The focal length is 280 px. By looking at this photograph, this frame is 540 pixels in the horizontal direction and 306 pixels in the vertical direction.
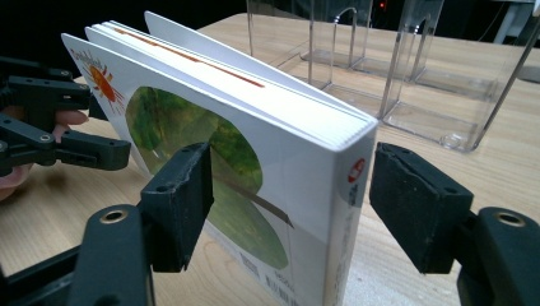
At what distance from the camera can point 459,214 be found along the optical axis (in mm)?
70

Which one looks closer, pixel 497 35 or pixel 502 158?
pixel 502 158

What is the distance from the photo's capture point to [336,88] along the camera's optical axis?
33.1 centimetres

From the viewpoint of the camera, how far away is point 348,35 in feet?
1.530

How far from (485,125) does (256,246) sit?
198 millimetres

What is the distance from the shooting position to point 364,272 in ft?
0.537

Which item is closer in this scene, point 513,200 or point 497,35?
point 513,200

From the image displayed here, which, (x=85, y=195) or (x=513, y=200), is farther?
(x=85, y=195)

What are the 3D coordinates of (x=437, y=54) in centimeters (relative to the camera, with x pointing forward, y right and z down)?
(38.4, 23.4, -13.8)

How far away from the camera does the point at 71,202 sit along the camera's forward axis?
229 millimetres

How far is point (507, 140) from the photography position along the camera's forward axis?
238mm

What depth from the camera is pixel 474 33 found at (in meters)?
1.492

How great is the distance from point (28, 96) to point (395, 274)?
0.277 m

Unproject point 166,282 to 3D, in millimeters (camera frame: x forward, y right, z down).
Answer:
(170, -64, 80)

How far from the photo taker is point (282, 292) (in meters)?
0.148

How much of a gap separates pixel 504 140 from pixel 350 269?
7.46 inches

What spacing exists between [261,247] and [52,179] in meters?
0.232
